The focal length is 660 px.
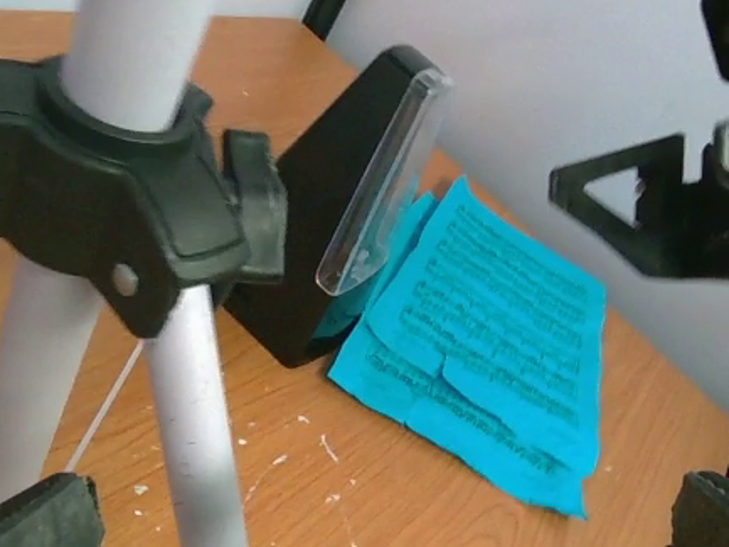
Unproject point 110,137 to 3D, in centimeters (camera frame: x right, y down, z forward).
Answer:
(-4.1, -2.2, 10.6)

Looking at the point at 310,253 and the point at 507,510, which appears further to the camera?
the point at 507,510

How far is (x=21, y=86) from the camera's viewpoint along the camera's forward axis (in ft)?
0.35

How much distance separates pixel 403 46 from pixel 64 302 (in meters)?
0.27

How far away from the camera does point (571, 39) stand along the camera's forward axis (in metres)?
0.71

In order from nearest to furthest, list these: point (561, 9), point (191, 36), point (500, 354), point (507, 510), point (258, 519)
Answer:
point (191, 36)
point (258, 519)
point (507, 510)
point (500, 354)
point (561, 9)

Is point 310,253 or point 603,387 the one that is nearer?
point 310,253

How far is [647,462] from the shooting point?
0.55 metres

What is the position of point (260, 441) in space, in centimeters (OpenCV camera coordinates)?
(-6.1, 9.8, 38.4)

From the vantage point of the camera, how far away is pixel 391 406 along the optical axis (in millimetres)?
447

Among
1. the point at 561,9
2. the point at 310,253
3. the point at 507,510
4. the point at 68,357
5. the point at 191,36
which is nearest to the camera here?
the point at 191,36

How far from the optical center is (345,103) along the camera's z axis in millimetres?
365

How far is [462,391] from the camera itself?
1.606 feet

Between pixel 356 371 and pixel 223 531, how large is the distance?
326 millimetres

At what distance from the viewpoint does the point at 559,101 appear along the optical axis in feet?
2.41

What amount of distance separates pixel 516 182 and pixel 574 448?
375 millimetres

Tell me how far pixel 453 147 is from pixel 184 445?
29.13 inches

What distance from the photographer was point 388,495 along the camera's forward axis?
0.40 m

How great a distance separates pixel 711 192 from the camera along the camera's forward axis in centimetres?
28.8

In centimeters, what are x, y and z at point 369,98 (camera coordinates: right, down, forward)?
(0.3, -9.5, 35.9)

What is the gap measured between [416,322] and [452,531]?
16.9cm

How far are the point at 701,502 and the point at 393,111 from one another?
296 mm

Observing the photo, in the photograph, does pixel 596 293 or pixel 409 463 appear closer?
pixel 409 463
